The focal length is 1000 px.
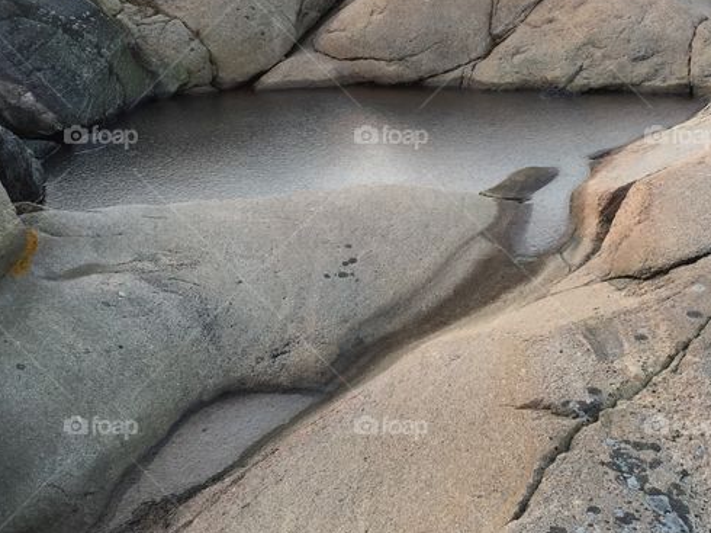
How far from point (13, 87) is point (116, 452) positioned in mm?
5411

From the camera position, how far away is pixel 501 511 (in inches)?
121

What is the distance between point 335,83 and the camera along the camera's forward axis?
10.4m

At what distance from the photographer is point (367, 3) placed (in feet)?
34.8

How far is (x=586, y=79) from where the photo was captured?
973 centimetres

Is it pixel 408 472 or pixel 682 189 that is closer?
pixel 408 472

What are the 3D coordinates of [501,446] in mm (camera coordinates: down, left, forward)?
(596, -485, 3345)

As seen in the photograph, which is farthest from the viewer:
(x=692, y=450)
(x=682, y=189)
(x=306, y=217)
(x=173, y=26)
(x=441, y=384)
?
(x=173, y=26)

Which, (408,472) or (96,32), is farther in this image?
(96,32)

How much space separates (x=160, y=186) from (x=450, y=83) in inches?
152

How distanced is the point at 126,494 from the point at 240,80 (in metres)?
7.12

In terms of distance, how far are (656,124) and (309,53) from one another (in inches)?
156

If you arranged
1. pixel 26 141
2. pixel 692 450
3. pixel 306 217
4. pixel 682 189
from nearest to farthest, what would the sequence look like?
pixel 692 450
pixel 682 189
pixel 306 217
pixel 26 141

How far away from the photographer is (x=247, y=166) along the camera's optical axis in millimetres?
7816

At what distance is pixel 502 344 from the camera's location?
12.7 ft

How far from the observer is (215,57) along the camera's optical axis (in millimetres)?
10366

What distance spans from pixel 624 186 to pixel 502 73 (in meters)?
4.96

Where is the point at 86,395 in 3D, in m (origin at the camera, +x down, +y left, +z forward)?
(0.54, 1.13, 4.23)

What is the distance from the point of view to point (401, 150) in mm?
8051

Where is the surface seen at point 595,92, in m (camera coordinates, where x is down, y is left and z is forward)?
(-1.71, -2.35, 9.70)

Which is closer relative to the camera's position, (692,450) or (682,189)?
(692,450)

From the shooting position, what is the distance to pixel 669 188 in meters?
4.66

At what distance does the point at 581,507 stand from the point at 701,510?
36 cm
